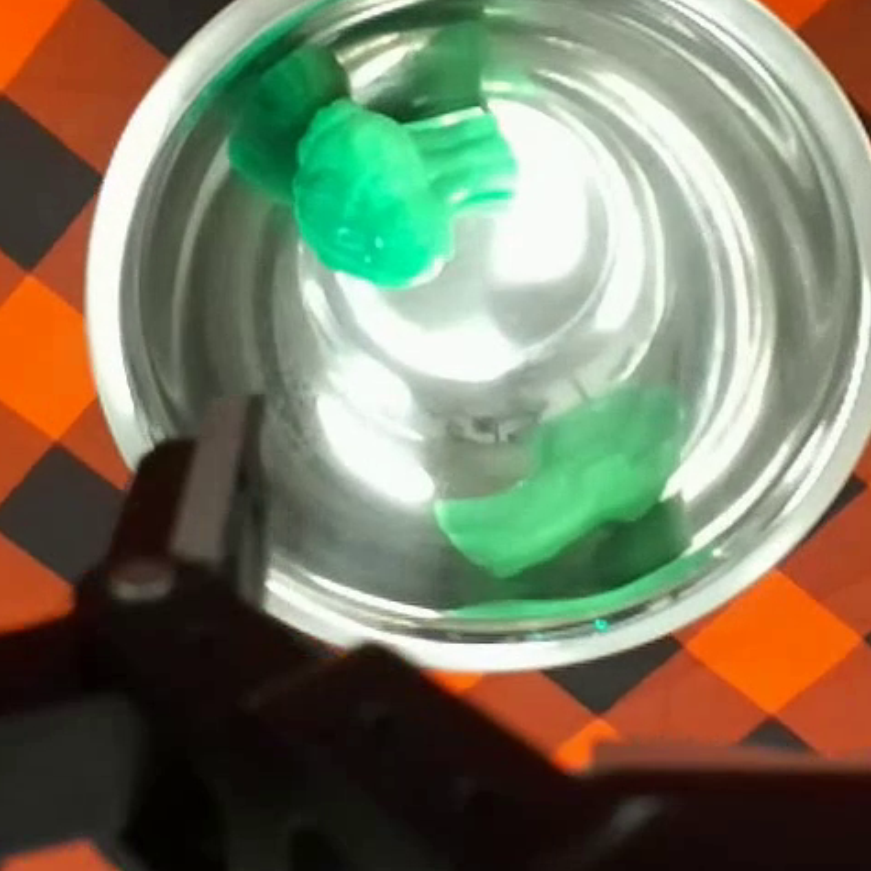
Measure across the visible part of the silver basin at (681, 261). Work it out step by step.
Physical size ~ 19.7 cm
Opposite edges: (230, 5), (767, 570)
Size in pixels = sqrt((767 - 230)**2 + (570 - 5)**2) = 779 px
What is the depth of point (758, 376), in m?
0.371
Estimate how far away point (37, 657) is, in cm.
11.3
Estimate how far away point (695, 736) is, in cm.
46.9
